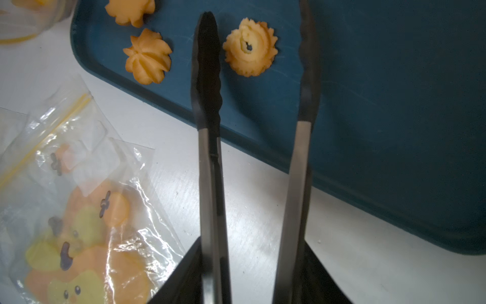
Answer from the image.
Question: Picture the camera frozen in place: which way must the blue tray at <399, 147> move to reach the horizontal centre of the image?
Answer: left

Question: With the blue tray at <399, 147> as the goal, is the required motion of the pale swirled cookie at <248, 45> to the left or to the right in the image?
Answer: right

Question: To get the pale swirled cookie to the blue tray at <399, 147>, which way does it have to go in the frame: down or up?
Answer: down

Question: Would the fingertips overshoot the pale swirled cookie if the gripper advanced 20 centimetres? (yes/no)
Answer: Yes.

